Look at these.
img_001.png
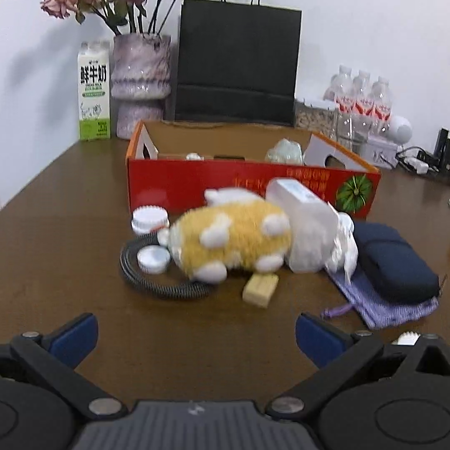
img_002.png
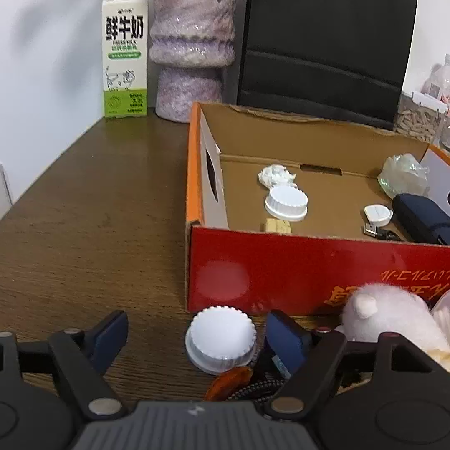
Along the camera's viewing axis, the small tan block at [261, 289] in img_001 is twenty-five centimetres out.
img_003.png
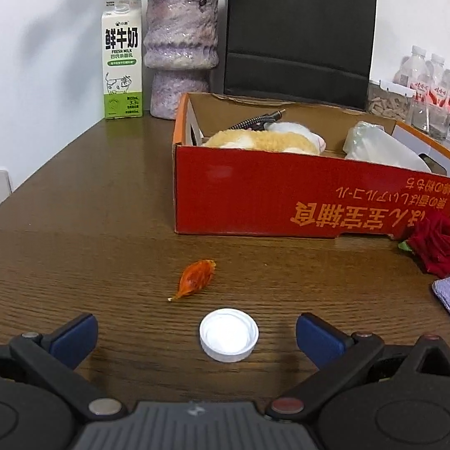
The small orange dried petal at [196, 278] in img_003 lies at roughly nineteen centimetres from the camera.
